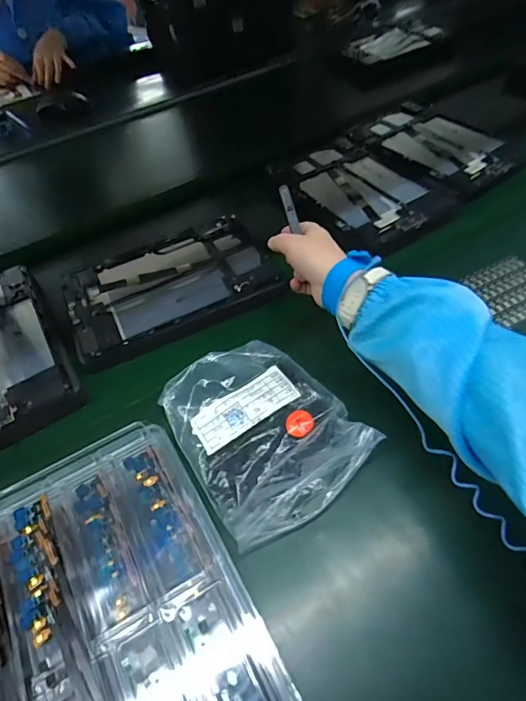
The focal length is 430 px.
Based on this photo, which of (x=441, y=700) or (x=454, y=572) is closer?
(x=441, y=700)

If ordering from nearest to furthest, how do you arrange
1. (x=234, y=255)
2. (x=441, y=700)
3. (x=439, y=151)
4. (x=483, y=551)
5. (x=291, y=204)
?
(x=441, y=700), (x=483, y=551), (x=291, y=204), (x=234, y=255), (x=439, y=151)

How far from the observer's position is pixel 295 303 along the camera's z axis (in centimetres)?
47.3

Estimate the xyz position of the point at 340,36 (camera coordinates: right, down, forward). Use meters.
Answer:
(0.183, -0.743, 1.022)

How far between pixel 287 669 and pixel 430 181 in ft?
1.859

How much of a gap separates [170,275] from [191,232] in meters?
0.077

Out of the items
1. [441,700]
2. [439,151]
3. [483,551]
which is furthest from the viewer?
[439,151]

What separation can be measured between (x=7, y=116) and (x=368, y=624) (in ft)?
3.247

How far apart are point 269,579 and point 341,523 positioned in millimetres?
70

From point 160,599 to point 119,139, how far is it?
116.0 cm

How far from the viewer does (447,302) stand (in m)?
0.306

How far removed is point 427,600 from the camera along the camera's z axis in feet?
1.027

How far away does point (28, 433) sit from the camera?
16.31 inches

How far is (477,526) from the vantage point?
31.9cm

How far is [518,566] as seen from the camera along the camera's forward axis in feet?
0.996

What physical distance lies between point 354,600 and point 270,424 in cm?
14.9

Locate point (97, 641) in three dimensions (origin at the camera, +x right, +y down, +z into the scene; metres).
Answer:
(-0.108, 0.190, 0.283)

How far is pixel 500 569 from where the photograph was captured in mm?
309

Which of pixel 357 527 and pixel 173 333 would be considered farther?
pixel 173 333

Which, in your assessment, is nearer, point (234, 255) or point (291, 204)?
point (291, 204)

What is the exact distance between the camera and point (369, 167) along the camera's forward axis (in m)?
0.623

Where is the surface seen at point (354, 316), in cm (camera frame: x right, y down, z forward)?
(7.5, -2.9, 35.8)

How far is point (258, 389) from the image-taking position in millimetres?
398
